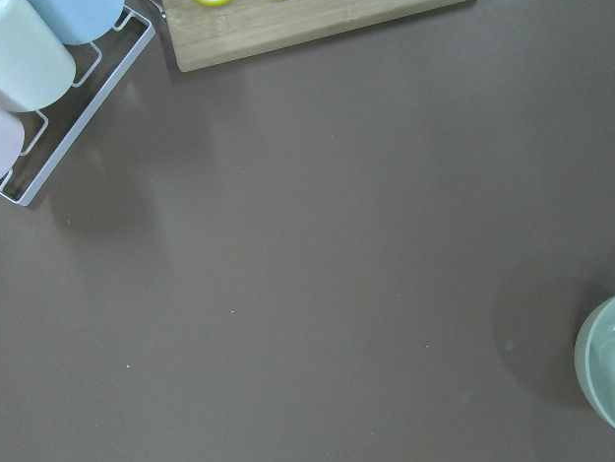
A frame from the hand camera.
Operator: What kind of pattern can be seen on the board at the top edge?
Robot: It has a light wood-grain pattern.
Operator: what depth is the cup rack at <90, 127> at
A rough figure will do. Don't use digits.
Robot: forty-seven centimetres
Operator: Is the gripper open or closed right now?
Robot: I can't tell, because no part of the gripper is visible in this photo.
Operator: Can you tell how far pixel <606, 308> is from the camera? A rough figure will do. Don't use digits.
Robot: thirty-nine centimetres
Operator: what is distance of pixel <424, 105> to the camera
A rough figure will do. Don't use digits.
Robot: forty-seven centimetres
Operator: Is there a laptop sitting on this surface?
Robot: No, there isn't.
